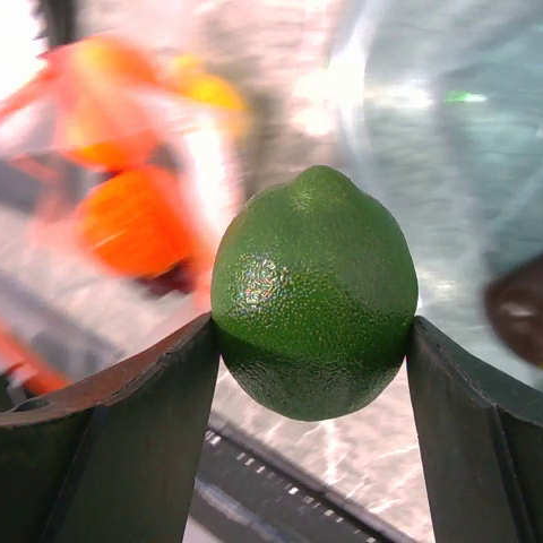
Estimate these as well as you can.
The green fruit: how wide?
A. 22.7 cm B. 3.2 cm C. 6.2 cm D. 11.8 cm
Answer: C
